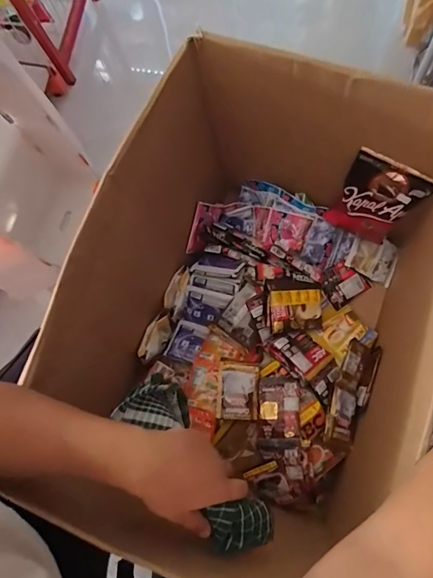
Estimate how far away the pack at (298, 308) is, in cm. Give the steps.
Edge pixels: (266, 308), (322, 308)
Real span: about 10.4 cm
Span in pixels = 322 - 266 = 56 px
Focal length: about 370 px
Depth = focal length * real span / span in pixels = 370 * 10.4 / 56 = 68.7 cm
